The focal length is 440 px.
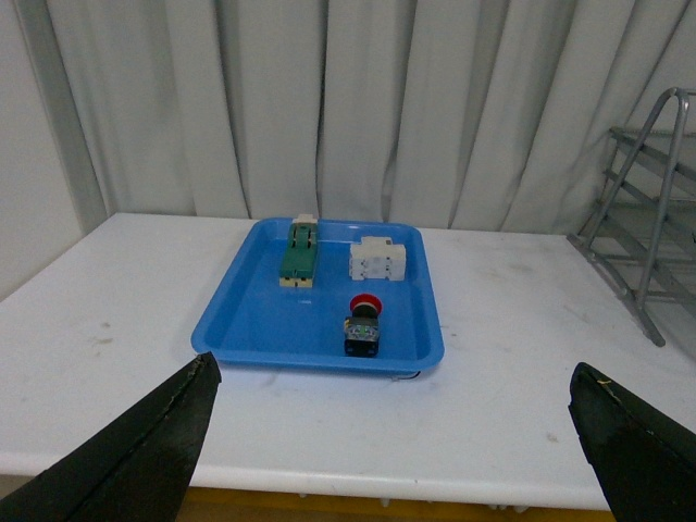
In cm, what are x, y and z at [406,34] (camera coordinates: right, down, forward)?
(7.8, -31.2, 57.8)

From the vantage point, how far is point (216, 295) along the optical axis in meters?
0.511

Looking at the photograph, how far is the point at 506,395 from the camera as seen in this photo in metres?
0.438

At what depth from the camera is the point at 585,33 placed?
1.807ft

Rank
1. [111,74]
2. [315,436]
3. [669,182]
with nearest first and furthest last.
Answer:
[315,436], [669,182], [111,74]

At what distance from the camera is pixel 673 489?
0.072 meters

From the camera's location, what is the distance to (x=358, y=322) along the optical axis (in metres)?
0.470

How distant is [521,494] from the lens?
0.350 metres

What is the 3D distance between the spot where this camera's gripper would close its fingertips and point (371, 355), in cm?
36.6

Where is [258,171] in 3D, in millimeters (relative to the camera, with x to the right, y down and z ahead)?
(-143, -153, 693)

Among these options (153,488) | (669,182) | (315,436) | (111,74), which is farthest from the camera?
(111,74)

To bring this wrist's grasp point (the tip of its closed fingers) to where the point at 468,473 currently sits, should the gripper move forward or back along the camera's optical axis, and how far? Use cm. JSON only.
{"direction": "forward", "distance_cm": 26.0}

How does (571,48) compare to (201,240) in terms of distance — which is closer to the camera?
(571,48)

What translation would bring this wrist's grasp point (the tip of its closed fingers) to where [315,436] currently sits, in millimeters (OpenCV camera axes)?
(-37, 131, 288)

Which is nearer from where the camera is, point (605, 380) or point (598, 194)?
point (605, 380)

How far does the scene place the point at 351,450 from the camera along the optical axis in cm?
37.8

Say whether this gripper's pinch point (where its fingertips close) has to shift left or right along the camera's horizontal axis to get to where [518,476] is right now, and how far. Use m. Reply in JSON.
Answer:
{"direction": "right", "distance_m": 0.133}

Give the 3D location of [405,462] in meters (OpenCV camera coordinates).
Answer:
(0.049, 0.167, 0.369)

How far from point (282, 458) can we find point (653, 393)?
379 mm

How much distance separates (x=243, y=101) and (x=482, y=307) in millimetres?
447

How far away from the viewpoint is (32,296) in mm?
564

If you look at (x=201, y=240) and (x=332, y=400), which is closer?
(x=332, y=400)

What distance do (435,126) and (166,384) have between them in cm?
62.0

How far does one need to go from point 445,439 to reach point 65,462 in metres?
0.372

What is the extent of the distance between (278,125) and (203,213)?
0.690 ft

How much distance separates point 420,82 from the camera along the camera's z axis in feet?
1.975

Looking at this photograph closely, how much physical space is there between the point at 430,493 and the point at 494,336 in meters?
0.220
